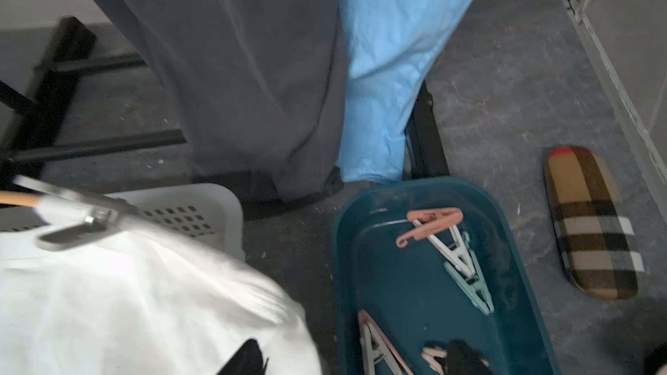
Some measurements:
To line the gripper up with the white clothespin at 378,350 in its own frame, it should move 1.7 cm to the right and 16.2 cm down.
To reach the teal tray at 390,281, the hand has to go right.
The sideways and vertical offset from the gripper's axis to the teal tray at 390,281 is 3.1 cm to the right and 13.9 cm down.
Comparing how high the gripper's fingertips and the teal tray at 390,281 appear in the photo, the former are lower.
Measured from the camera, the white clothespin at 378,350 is 27.2 cm away.
